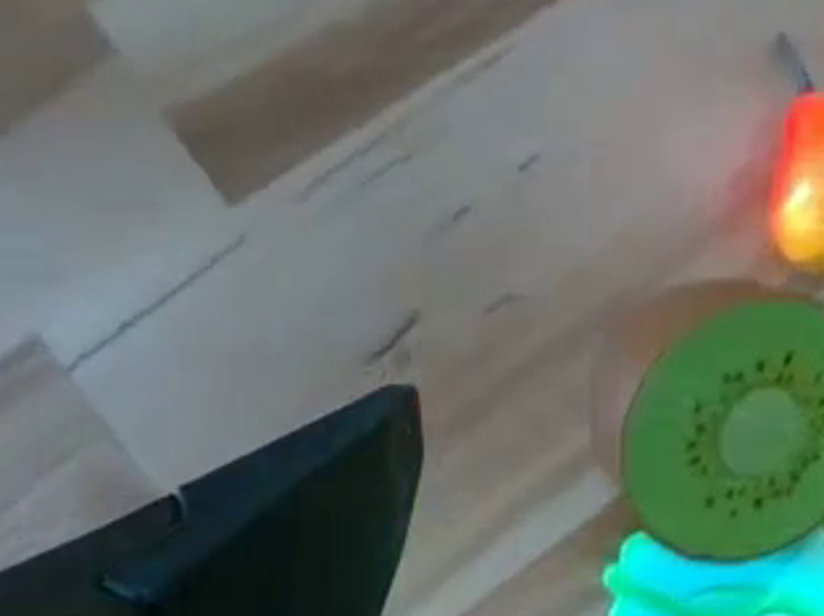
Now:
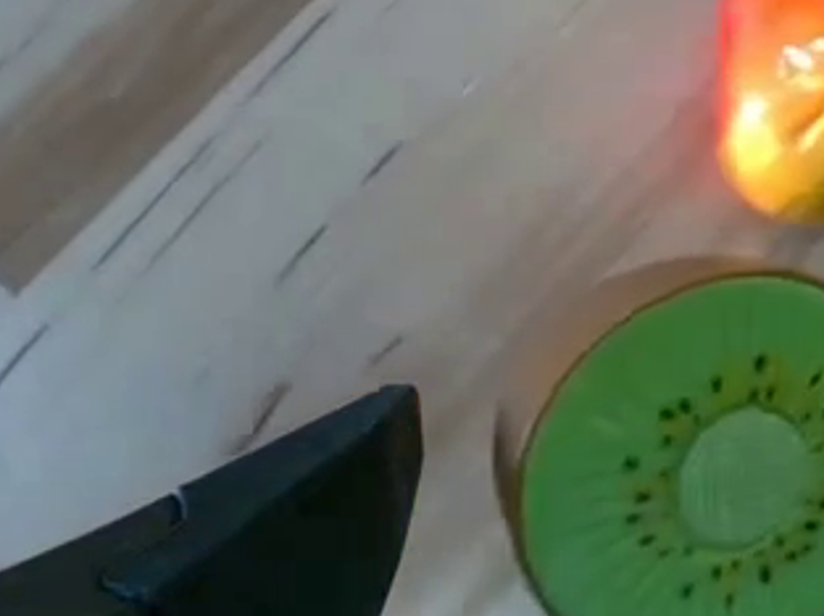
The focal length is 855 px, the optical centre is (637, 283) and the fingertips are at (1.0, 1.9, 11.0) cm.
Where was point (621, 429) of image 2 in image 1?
[698, 381]
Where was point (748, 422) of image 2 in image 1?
[772, 396]
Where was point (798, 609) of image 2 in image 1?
[774, 531]
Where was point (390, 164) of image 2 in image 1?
[530, 169]
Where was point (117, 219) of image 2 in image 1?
[318, 167]
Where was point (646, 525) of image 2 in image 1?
[697, 449]
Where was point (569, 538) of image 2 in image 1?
[649, 443]
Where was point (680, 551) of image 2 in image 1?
[712, 473]
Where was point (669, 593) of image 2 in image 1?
[699, 500]
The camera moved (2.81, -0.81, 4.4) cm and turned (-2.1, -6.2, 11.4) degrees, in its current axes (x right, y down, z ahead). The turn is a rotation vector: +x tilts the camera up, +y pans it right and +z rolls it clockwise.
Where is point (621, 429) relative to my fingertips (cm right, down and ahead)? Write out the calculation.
Same point in image 1: (698, 381)
Lens distortion: small
Without the rotation = (698, 381) rotated by (2.1, 6.2, -11.4) degrees = (807, 327)
Disparity in x = 807 − 621 = 186 px
Pixels from centre = 807 − 637 = 170 px
Depth = (focal length × move right − pixels from centre × move ahead) ÷ disparity = (855 × 2.81 − 170 × 4.4) ÷ 186 = (2402.55 − 748) ÷ 186 = 1654.55 ÷ 186 = 8.9 cm
Right of the camera = (x − centre x) × depth ÷ focal length = (621 − 637) × 8.9 ÷ 855 = -0.2 cm
Down from the camera = (y − centre y) × depth ÷ focal length = (429 − 283) × 8.9 ÷ 855 = 1.5 cm
From the fingertips = (right, down, depth) − fingertips = (-0.2, 1.5, 8.9) − (1.0, 1.9, 11.0) = (-1.2, -0.4, -2.1) cm
Between the fingers? maybe
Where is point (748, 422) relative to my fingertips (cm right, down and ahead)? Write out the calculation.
Same point in image 1: (772, 396)
Lens distortion: small
Without the rotation = (772, 396) rotated by (2.1, 6.2, -11.4) degrees = (885, 328)
Disparity in x = 885 − 748 = 137 px
Pixels from centre = 885 − 637 = 248 px
Depth = (focal length × move right − pixels from centre × move ahead) ÷ disparity = (855 × 2.81 − 248 × 4.4) ÷ 137 = (2402.55 − 1091.2) ÷ 137 = 1311.35 ÷ 137 = 9.6 cm
Right of the camera = (x − centre x) × depth ÷ focal length = (748 − 637) × 9.6 ÷ 855 = 1.2 cm
Down from the camera = (y − centre y) × depth ÷ focal length = (422 − 283) × 9.6 ÷ 855 = 1.6 cm
From the fingertips = (right, down, depth) − fingertips = (1.2, 1.6, 9.6) − (1.0, 1.9, 11.0) = (0.2, -0.3, -1.4) cm
Between the fingers? yes
